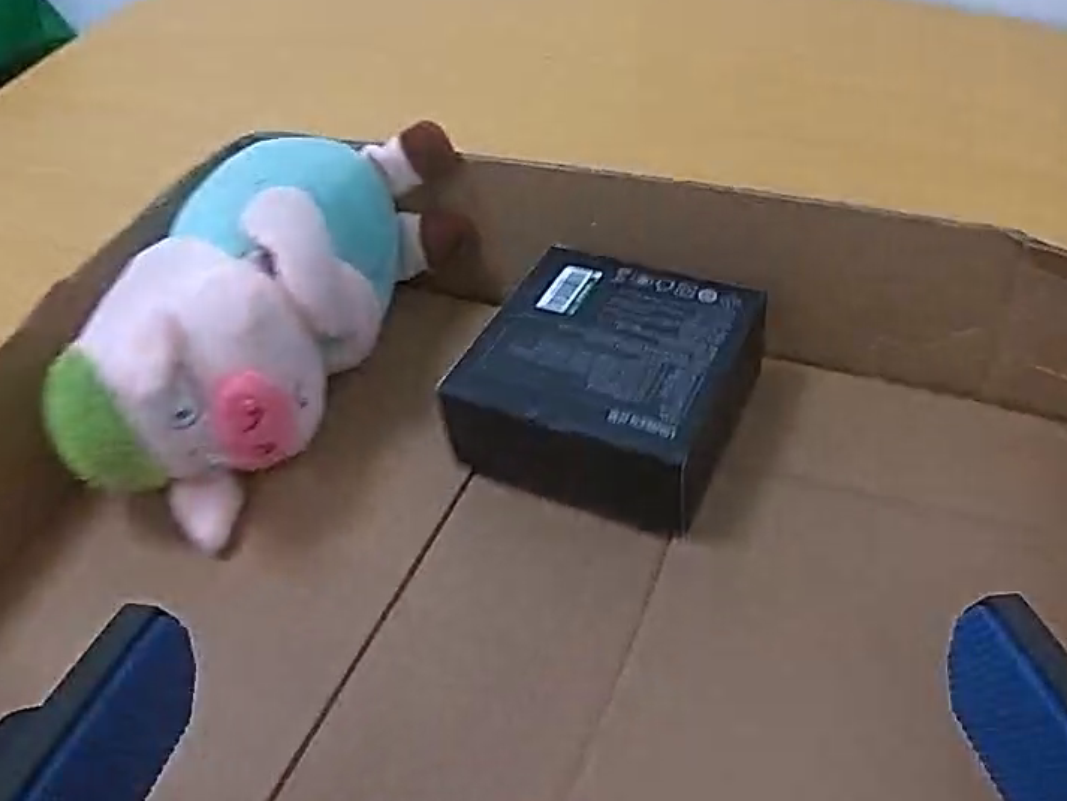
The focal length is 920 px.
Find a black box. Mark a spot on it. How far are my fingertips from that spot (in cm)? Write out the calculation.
Where the fingertips would meet: at (574, 590), depth ≈ 12.9 cm
Black box: at (612, 385), depth ≈ 34.4 cm
Forward = object depth − fingertip depth = 34.4 − 12.9 = 21.5 cm
Right of the fingertips ≈ 1.6 cm
Down from the fingertips ≈ -1.8 cm
Total distance = √(forward² + right² + down²) = √(21.5² + 1.6² + (-1.8)²) = 21.6 cm
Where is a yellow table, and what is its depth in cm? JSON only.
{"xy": [717, 63], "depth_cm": 67.4}
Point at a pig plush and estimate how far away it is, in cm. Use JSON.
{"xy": [238, 333], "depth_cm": 32.9}
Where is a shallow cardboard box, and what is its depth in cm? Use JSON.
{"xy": [567, 797], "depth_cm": 27.0}
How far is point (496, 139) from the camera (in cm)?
59.7
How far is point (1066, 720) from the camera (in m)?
0.077
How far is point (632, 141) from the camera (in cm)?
58.8
